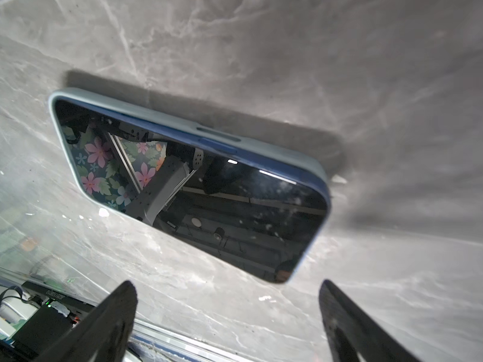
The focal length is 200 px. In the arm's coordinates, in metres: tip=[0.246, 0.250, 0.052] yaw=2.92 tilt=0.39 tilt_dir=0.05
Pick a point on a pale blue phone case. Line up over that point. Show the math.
Pale blue phone case: pixel (64, 147)
Going straight down, the gripper lands at: (238, 243)
Gap right in the image ≈ -0.105 m
Gap up in the image ≈ 0.043 m
Image right, in the arm's axes = (cos(yaw), sin(yaw)) = (cos(2.92), sin(2.92)) = (-0.976, 0.220)
Image up, in the arm's axes = (-sin(yaw), cos(yaw)) = (-0.220, -0.976)
Move = gap right × image right + gap up × image up = -0.105 × (-0.976, 0.220) + 0.043 × (-0.220, -0.976) = (0.093, -0.065) m
Goal = tip + move = (0.246, 0.250) + (0.093, -0.065) = (0.339, 0.185) m
Distance to move = √(0.093² + (-0.065)²) = 0.113 m
Lined up before the move (within 0.02 m)? 0.113 ≥ 0.02, so no
